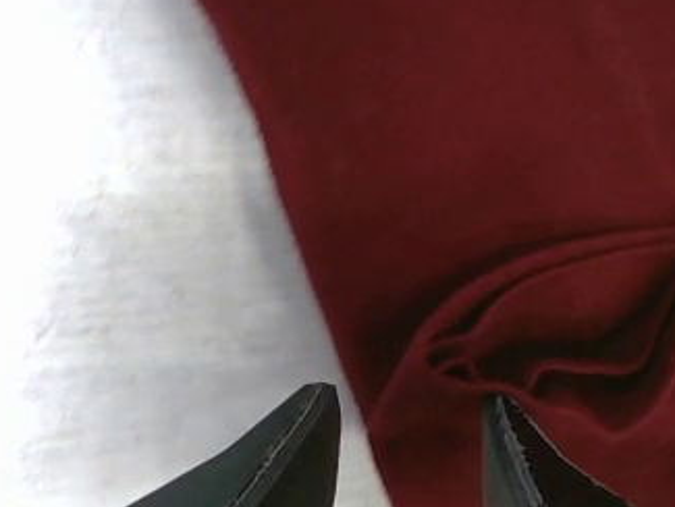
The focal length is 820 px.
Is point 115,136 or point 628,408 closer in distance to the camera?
point 115,136

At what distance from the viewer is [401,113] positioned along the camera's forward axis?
0.16 meters

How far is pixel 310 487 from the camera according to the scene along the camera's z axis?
0.12 metres

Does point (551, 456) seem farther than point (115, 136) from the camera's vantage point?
No

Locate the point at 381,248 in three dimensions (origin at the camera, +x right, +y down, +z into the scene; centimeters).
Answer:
(0.9, -0.1, 16.3)

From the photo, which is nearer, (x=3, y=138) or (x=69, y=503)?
(x=3, y=138)

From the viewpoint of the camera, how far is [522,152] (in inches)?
6.44

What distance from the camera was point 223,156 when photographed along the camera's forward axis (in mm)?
154

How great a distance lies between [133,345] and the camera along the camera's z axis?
0.527 feet

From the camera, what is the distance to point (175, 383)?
0.540 feet

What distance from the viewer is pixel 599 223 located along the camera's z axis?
0.17 meters

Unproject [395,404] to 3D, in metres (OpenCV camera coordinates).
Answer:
(0.012, 0.032, 0.169)

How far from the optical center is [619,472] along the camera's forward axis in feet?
0.59

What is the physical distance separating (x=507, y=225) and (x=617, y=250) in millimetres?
25

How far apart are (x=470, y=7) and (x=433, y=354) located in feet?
0.22

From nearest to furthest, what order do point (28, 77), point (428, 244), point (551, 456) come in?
point (551, 456)
point (28, 77)
point (428, 244)

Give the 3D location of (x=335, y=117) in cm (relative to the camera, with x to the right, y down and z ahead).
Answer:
(0.0, -2.5, 15.4)

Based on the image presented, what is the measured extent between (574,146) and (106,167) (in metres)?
0.09

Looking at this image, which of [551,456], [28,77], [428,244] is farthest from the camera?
[428,244]

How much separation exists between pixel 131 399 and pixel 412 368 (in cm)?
5.6

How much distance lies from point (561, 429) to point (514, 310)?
3.0 centimetres

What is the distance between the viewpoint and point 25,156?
0.15m

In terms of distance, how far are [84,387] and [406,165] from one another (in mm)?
75
